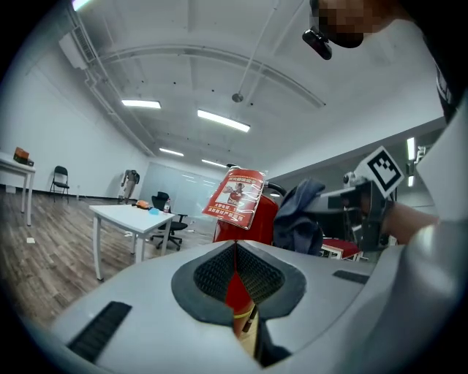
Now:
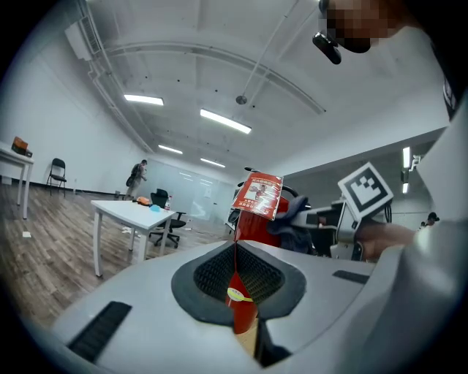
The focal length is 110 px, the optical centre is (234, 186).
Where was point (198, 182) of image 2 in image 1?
[200, 184]
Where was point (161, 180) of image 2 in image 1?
[164, 182]
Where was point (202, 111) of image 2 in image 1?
[199, 112]
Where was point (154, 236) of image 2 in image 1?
[157, 239]
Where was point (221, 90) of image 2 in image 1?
[217, 89]
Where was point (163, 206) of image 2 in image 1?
[162, 209]
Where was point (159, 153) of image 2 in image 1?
[161, 156]
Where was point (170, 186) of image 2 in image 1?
[173, 189]
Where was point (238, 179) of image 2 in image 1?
hidden
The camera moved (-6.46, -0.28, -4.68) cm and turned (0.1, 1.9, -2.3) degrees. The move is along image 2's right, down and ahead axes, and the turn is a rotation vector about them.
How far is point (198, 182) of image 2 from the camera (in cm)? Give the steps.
In image 1: (200, 184)
Lens distortion: small
Corrected for the turn = (200, 184) rotated by (-0.1, -1.9, 2.3) degrees = (196, 183)
Disparity in x = 196 - 198 = -2 px, too small to triangulate
Estimated depth ≈ 586.5 cm
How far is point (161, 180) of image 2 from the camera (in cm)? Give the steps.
In image 1: (164, 182)
Lens distortion: too large to triangulate
Estimated depth ≈ 524.2 cm
